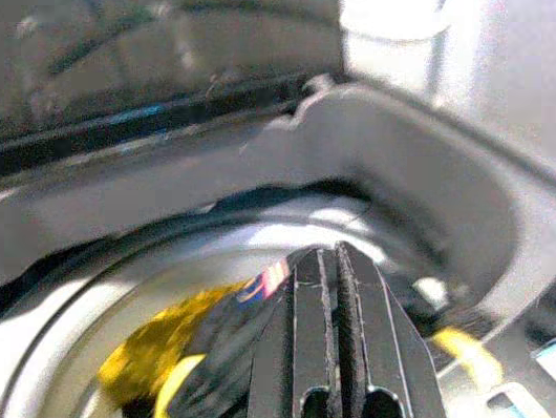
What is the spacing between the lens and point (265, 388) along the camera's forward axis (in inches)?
2.79

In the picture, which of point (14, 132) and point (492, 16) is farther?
point (492, 16)

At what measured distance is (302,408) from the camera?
0.222 ft

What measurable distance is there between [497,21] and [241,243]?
53.1cm

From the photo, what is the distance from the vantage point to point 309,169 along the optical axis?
1.392 feet

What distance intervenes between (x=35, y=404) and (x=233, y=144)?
27.5cm

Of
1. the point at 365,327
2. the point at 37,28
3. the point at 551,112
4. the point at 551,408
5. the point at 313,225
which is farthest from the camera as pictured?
the point at 551,112

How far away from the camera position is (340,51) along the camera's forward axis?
417 millimetres

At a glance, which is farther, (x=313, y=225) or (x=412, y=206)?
(x=313, y=225)

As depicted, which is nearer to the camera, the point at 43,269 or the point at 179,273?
the point at 43,269

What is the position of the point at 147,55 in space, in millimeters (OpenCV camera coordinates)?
(-113, -133, 367)

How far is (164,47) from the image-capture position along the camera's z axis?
0.369m

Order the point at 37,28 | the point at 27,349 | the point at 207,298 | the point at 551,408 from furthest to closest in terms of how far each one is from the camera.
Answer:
1. the point at 207,298
2. the point at 27,349
3. the point at 37,28
4. the point at 551,408

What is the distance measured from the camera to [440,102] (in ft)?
1.108

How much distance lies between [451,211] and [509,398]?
18.5 centimetres

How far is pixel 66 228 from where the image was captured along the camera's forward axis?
1.223 ft

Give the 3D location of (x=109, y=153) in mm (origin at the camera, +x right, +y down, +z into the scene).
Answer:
(-143, -47, 361)

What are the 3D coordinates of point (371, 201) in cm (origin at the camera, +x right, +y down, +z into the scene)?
(9.1, -0.8, 41.4)

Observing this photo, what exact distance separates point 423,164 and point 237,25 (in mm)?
203

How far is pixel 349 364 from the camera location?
0.245ft

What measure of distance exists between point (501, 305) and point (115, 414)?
1.534 feet

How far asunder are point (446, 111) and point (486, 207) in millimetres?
89

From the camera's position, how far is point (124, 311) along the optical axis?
461 millimetres
